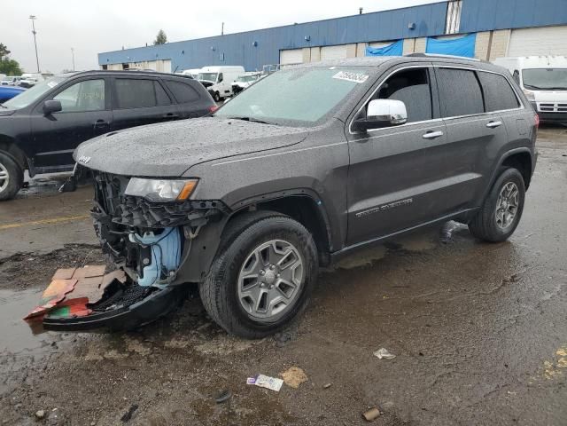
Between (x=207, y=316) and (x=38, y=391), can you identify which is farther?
(x=207, y=316)

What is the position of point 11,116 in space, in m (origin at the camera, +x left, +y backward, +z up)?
(3.73, -6.37, 1.31)

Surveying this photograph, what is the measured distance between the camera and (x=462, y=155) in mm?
4160

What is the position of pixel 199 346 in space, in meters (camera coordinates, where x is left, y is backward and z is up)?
(0.54, -2.99, -0.86)

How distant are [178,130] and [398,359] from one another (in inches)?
85.4

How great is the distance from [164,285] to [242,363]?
669mm

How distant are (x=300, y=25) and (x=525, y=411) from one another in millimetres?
39158

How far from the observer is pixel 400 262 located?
4.50 meters

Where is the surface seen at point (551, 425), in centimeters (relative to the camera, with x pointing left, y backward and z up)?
(-135, -235, -107)

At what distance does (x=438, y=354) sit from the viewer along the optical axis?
9.73 ft

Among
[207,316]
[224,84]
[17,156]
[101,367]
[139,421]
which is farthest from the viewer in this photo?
[224,84]

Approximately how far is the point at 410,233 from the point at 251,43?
143ft

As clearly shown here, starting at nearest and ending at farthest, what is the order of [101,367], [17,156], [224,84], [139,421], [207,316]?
[139,421] → [101,367] → [207,316] → [17,156] → [224,84]

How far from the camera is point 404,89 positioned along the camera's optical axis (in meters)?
3.84

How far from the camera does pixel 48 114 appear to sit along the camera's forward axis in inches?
254

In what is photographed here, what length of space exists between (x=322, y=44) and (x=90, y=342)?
121 ft

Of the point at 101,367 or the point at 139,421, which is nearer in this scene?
the point at 139,421

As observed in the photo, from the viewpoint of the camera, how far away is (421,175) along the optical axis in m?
3.82

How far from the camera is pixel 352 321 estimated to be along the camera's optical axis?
3.36 meters

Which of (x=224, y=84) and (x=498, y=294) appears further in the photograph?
(x=224, y=84)

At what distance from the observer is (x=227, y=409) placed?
2443 mm

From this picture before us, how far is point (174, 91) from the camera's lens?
7.59 m

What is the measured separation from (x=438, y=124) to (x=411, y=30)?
29.3m
